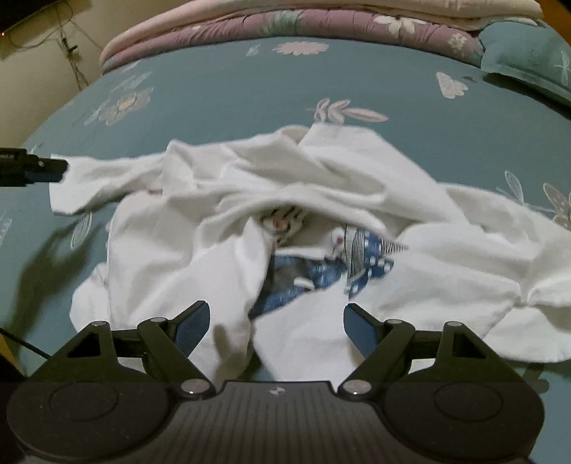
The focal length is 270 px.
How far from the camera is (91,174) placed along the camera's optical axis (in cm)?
36.6

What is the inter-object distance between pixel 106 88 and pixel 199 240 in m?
0.96

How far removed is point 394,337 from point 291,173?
0.21 metres

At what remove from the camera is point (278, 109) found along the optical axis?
0.41 metres

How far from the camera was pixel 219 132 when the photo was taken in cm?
39.4

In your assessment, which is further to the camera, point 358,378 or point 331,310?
point 331,310

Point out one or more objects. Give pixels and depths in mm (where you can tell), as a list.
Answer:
- pillow (536, 60)
- shirt (323, 226): 218 mm
- sleeve (102, 178)
- bed (220, 89): 496 mm

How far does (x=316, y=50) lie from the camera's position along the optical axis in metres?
0.59

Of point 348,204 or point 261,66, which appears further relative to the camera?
point 261,66

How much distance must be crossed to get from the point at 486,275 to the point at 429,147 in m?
0.21

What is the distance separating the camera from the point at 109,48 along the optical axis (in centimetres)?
94.4

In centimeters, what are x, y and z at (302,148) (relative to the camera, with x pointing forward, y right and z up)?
(26.3, 1.8, 8.3)

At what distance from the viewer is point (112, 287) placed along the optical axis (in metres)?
0.19

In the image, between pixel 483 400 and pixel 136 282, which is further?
pixel 136 282

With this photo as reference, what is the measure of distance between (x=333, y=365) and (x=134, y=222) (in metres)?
0.20

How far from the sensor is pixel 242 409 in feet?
0.16

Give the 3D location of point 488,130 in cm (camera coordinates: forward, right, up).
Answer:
(34.0, 33.6, 17.3)

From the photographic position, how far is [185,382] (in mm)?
55
